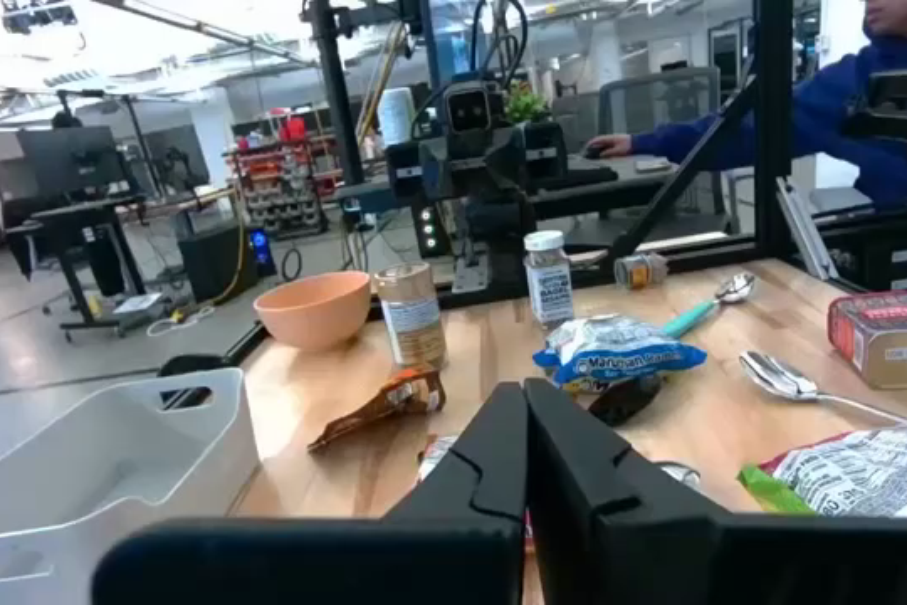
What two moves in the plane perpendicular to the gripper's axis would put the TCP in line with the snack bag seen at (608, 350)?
It's 10.2 cm to the right and 12.9 cm down.
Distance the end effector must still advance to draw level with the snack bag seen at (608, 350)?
Around 30.9 cm forward.
